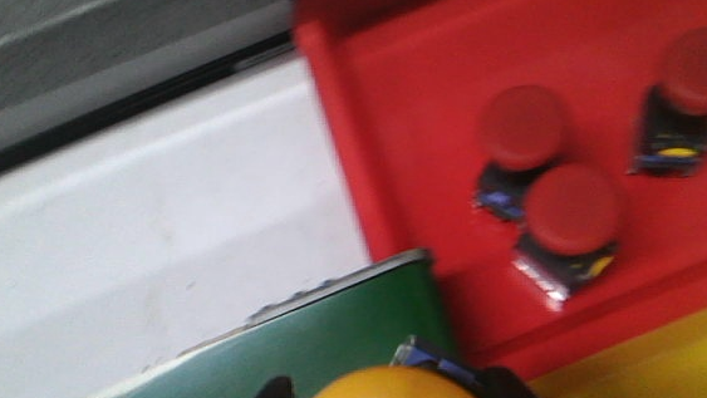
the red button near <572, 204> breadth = 3.7cm
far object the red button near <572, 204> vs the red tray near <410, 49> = The red tray
